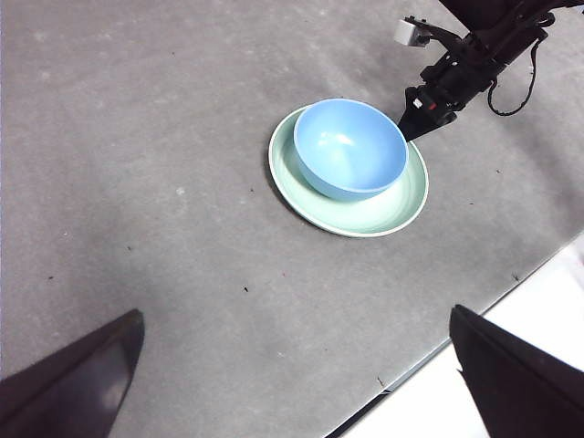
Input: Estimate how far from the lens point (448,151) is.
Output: 577 mm
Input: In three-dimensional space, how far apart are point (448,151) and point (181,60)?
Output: 386 mm
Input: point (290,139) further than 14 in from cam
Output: yes
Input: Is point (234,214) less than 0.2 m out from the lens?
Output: no
